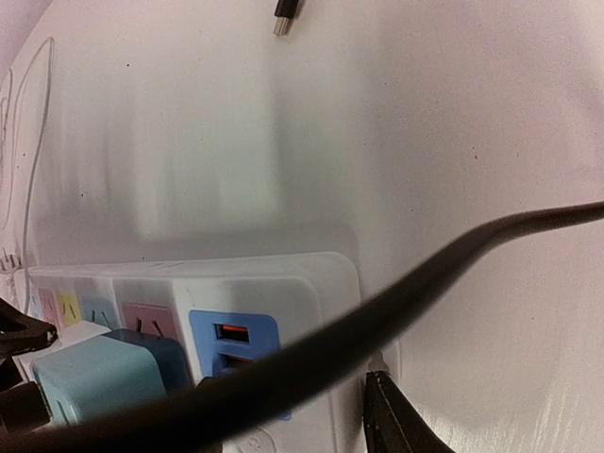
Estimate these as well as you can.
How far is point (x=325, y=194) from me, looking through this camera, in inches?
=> Estimated at 4.2 in.
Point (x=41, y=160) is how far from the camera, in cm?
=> Roughly 23.0 cm.
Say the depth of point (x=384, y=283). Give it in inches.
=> Point (x=384, y=283) sits about 3.9 in away.
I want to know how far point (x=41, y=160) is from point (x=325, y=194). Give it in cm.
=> approx 27.5 cm
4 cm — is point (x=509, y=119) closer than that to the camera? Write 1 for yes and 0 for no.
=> 0
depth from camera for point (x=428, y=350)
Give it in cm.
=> Maybe 9.3 cm.
